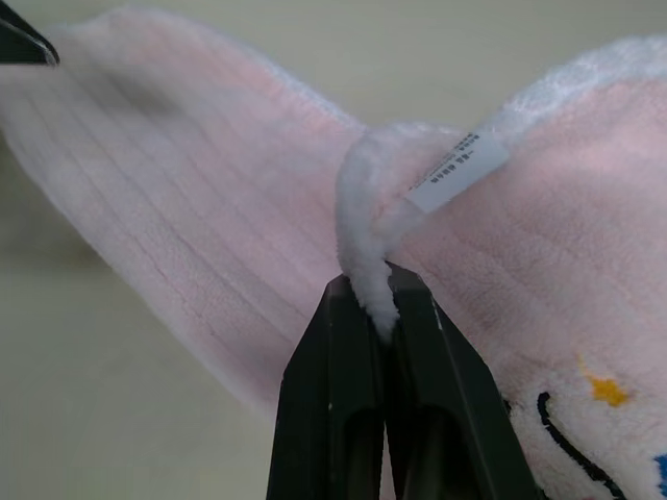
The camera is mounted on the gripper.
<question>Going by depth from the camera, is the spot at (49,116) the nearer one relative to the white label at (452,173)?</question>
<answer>no</answer>
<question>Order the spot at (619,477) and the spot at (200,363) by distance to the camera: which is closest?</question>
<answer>spot at (619,477)</answer>
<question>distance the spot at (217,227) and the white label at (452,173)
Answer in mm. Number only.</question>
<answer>78</answer>
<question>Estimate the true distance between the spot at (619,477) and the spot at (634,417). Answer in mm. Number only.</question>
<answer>11</answer>
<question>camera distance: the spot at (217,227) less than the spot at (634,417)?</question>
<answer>no</answer>
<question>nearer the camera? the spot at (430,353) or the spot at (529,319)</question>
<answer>spot at (430,353)</answer>
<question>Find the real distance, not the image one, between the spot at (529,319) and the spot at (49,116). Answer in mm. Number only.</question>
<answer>219</answer>
